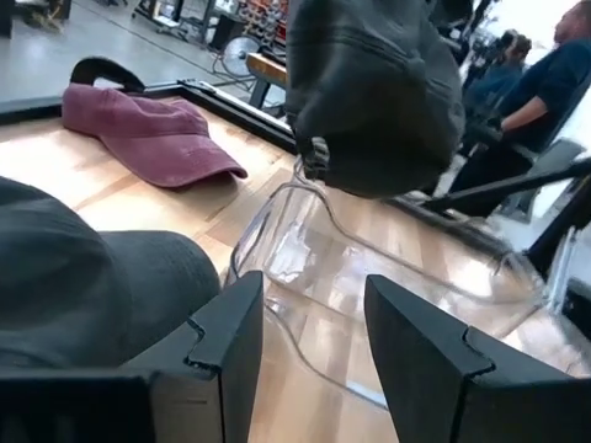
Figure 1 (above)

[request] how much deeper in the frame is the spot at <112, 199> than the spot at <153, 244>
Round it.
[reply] 10 cm
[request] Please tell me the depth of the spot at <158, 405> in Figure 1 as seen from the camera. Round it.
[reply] 4 cm
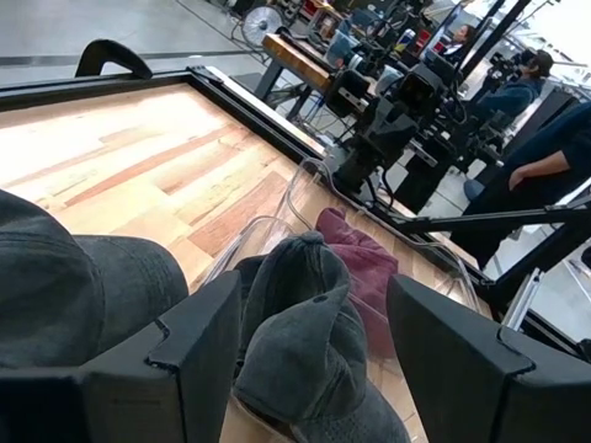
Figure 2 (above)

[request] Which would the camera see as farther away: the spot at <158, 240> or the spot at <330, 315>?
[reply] the spot at <158, 240>
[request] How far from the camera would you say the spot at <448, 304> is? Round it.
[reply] 8 cm
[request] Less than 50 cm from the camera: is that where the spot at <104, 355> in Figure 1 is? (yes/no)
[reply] yes
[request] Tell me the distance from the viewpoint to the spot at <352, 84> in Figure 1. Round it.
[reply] 29 cm
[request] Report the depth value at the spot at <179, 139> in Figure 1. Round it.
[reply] 48 cm
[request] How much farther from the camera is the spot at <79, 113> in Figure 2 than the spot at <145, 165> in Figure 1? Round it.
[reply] 7 cm
